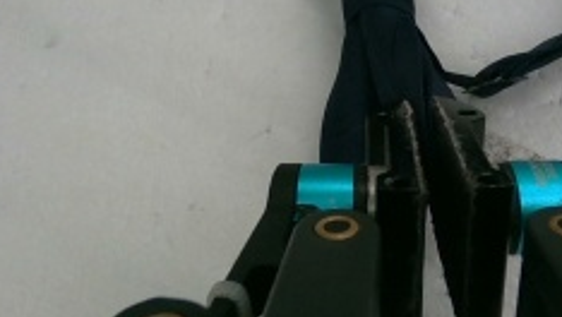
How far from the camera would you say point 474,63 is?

Approx. 5.4 in

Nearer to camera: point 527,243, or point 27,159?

Point 527,243

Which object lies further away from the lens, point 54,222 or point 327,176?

Point 54,222

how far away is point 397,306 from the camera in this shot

Approx. 3.3 in

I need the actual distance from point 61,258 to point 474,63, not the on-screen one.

Approx. 4.9 in

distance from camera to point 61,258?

Approx. 6.0 in

